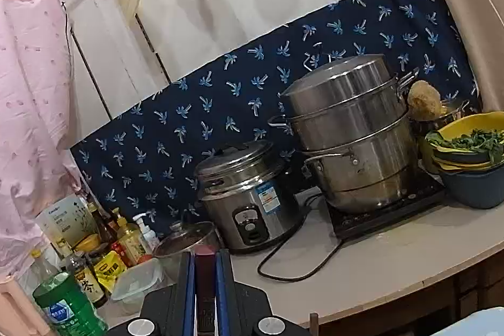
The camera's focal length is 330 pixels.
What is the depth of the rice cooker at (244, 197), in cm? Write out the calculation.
Actual size ~ 22.2 cm
Endpoints: (205, 210), (285, 184)
Size in pixels = sqrt((285 - 205)**2 + (210 - 184)**2) = 84 px
Depth = focal length * actual size / size in pixels = 330 * 22.2 / 84 = 87.2 cm
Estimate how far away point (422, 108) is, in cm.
68.7
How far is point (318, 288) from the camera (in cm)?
60.3
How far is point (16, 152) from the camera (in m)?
0.987
